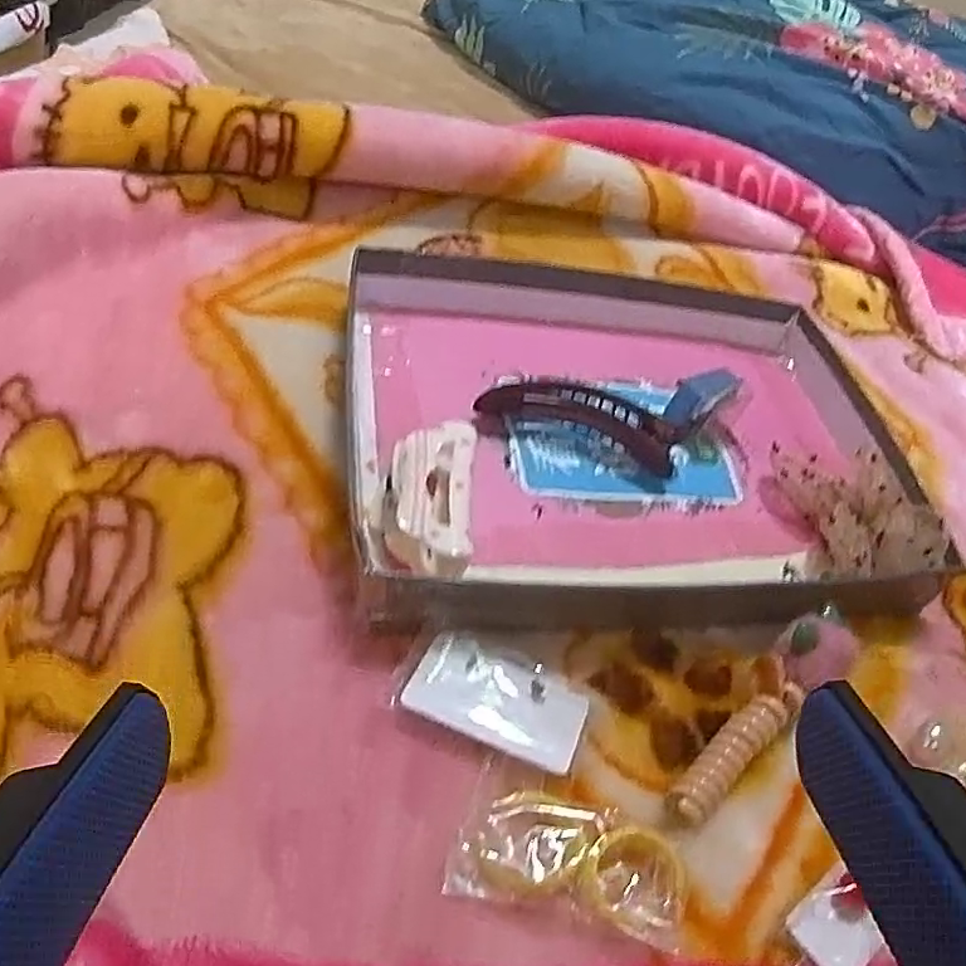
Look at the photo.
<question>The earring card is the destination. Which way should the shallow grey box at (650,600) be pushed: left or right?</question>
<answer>left</answer>
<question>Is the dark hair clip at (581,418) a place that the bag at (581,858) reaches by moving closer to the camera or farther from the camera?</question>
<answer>farther</answer>
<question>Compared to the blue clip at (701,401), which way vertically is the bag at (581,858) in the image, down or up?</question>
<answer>down</answer>
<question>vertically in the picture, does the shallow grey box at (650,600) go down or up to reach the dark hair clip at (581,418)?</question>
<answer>up</answer>
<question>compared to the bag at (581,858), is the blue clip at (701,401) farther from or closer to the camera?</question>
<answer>farther</answer>
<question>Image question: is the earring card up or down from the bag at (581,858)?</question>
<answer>up</answer>
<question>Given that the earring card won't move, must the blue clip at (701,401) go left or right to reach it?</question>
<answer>left</answer>
